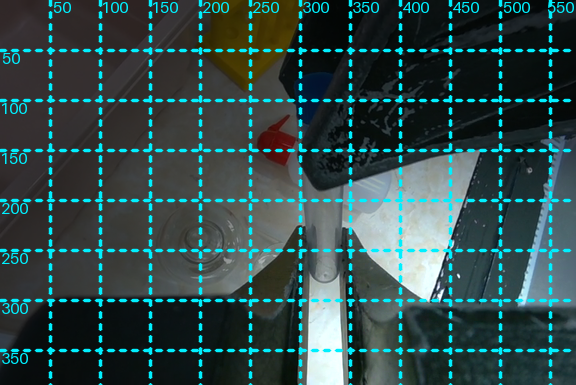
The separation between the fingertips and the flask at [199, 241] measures nine inches.
